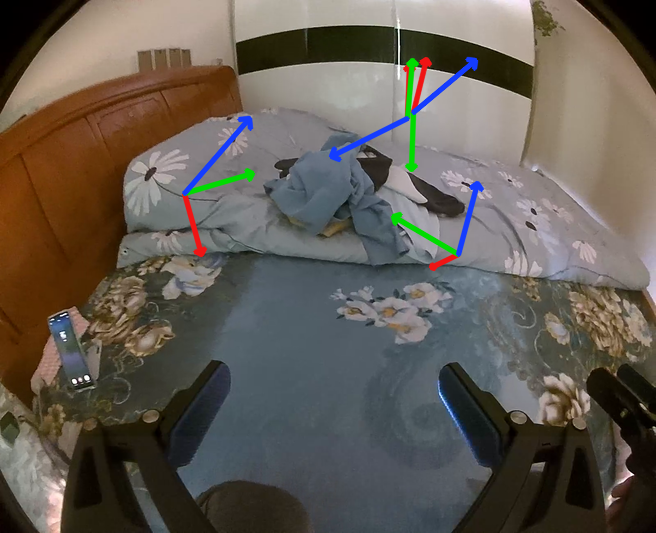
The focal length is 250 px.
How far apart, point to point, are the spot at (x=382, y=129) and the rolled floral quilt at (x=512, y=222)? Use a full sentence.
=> The actual distance between the spot at (x=382, y=129) and the rolled floral quilt at (x=512, y=222) is close to 126.8 centimeters.
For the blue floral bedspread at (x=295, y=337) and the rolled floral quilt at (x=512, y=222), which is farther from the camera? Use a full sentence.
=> Comparing how far the blue floral bedspread at (x=295, y=337) and the rolled floral quilt at (x=512, y=222) are from the camera, the farther is the rolled floral quilt.
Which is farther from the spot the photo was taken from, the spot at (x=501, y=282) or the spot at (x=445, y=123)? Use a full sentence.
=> Between the spot at (x=501, y=282) and the spot at (x=445, y=123), the more distant from the lens is the spot at (x=445, y=123).
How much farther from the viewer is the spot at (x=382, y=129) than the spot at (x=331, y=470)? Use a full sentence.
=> Along the optical axis, the spot at (x=382, y=129) is offset behind the spot at (x=331, y=470) by 117.5 centimeters.
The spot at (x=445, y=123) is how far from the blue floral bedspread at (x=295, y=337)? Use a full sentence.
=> The distance from the blue floral bedspread at (x=295, y=337) to the spot at (x=445, y=123) is 170.3 centimeters.
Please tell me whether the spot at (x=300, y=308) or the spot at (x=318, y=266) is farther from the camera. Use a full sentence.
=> Seen from the camera, of the spot at (x=300, y=308) and the spot at (x=318, y=266) the further one is the spot at (x=318, y=266).
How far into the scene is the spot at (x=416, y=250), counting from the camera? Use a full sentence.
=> Measured from the camera, the spot at (x=416, y=250) is 49.0 centimeters away.
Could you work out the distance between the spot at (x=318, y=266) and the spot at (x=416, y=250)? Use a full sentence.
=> A string stretched from the spot at (x=318, y=266) to the spot at (x=416, y=250) would measure 20.8 centimeters.
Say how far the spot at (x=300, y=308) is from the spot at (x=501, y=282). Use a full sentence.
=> The real-world distance between the spot at (x=300, y=308) and the spot at (x=501, y=282) is approximately 44.0 centimeters.
